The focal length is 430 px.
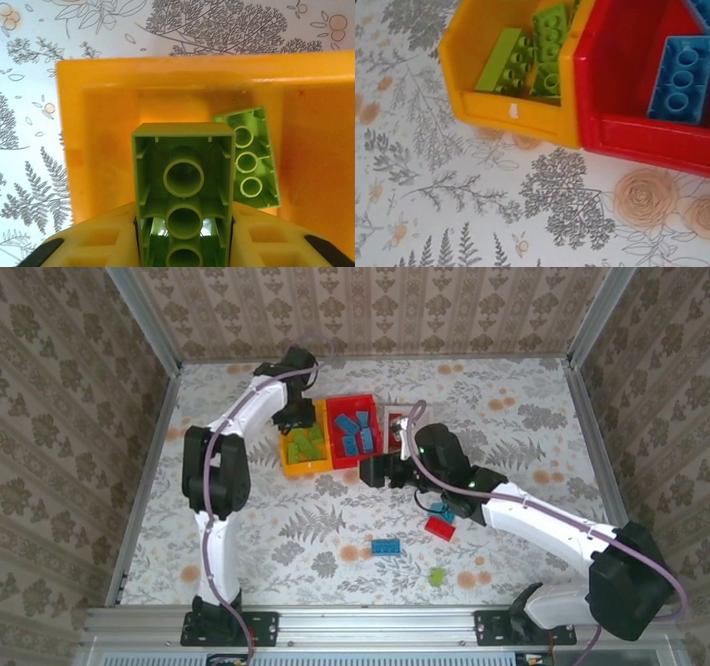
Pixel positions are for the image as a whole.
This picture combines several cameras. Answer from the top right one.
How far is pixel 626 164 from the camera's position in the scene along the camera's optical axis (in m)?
0.301

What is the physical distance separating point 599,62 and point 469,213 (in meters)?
0.162

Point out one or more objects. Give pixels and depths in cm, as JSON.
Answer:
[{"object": "red bin", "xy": [658, 141], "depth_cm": 25.5}]

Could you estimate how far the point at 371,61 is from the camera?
509mm

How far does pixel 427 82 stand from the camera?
1.444ft

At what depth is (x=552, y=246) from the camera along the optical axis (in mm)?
299

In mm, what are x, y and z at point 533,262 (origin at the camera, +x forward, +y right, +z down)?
(300, 1, 90)

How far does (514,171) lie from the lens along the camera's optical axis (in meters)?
0.341

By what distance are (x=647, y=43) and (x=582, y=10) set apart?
6.8 centimetres

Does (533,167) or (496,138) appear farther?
(496,138)

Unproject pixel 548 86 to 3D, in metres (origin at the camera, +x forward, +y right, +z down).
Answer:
(0.330, 0.012, -0.036)

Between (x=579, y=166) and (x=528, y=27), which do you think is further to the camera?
(x=528, y=27)

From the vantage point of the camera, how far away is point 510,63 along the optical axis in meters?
0.352

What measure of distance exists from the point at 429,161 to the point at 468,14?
0.140 m

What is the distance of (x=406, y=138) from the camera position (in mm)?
417

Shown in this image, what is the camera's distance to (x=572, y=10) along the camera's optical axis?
0.365 meters

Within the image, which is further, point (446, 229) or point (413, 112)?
point (413, 112)

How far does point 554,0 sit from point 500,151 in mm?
148
